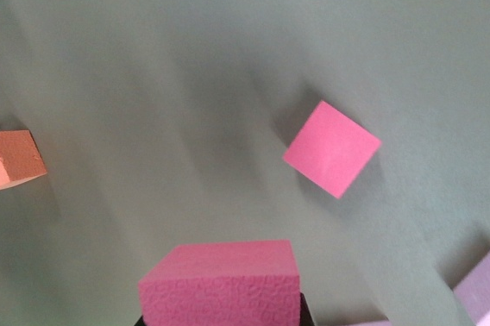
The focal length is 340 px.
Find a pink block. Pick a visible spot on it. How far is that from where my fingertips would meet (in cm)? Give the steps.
Where the fingertips would meet: pixel (230, 306), depth ≈ 16.4 cm
Pink block: pixel (220, 304), depth ≈ 11.9 cm
Forward = object depth − fingertip depth = 11.9 − 16.4 = -4.5 cm
Right of the fingertips ≈ -0.1 cm
Down from the fingertips ≈ -1.7 cm
Straight-line distance = √(forward² + right² + down²) = √((-4.5)² + (-0.1)² + (-1.7)²) = 4.8 cm
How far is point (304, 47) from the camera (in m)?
0.325
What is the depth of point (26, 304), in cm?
47.9
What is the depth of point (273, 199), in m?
0.359
